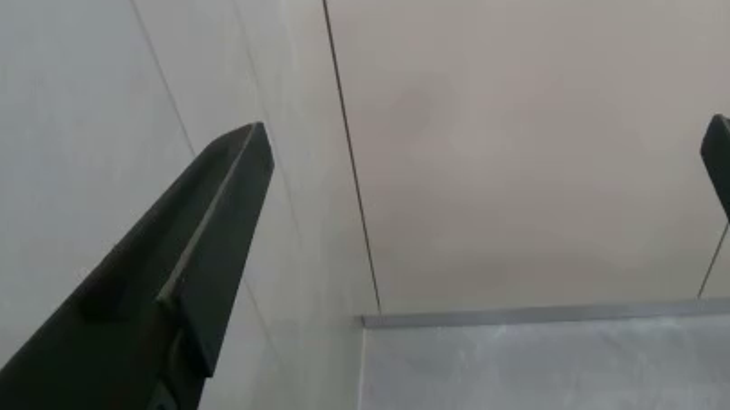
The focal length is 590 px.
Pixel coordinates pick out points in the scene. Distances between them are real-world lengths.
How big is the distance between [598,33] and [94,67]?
0.383m

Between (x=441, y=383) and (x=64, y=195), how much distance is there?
638 mm

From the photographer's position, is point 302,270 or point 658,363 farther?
point 658,363

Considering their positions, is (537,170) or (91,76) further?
(537,170)

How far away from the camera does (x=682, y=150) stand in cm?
53.1

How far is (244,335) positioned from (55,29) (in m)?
0.221

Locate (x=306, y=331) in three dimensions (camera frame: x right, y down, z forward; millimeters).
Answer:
(-46, 103, 499)

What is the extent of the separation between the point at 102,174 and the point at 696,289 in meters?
0.688

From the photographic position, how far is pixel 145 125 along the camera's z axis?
243mm

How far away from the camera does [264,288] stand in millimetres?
397

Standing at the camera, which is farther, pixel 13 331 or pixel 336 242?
pixel 336 242

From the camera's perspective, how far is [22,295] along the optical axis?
179 millimetres

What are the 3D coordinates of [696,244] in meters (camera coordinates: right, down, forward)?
(0.378, 0.047, 0.625)

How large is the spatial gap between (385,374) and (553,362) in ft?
0.724

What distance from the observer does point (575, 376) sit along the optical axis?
0.743m

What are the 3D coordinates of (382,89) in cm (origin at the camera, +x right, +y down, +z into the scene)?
(1.6, -10.0, 50.2)

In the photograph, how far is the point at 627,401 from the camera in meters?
0.714

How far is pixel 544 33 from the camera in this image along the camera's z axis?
0.455 meters

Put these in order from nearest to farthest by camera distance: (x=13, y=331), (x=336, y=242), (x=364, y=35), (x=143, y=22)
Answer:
(x=13, y=331)
(x=143, y=22)
(x=364, y=35)
(x=336, y=242)

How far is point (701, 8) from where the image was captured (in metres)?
0.427

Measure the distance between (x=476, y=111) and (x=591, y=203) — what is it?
176 mm

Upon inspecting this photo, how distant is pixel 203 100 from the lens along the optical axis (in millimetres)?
296

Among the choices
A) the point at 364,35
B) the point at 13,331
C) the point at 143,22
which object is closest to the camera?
the point at 13,331
